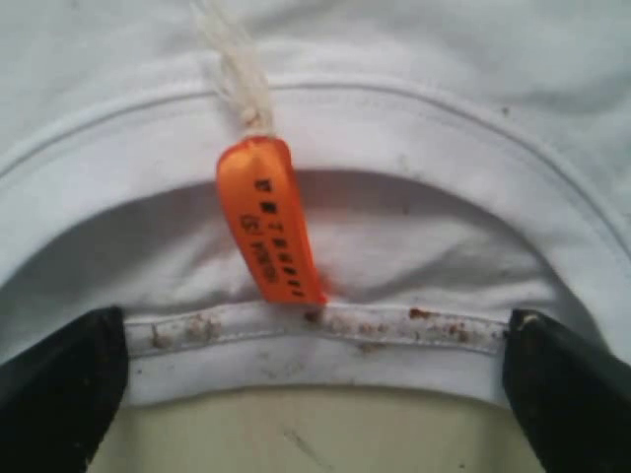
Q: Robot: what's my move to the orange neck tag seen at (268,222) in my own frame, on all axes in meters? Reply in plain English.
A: The three-part move needed to put the fingertips on the orange neck tag seen at (268,222) is 0.010 meters to the left, 0.037 meters up and 0.012 meters back.
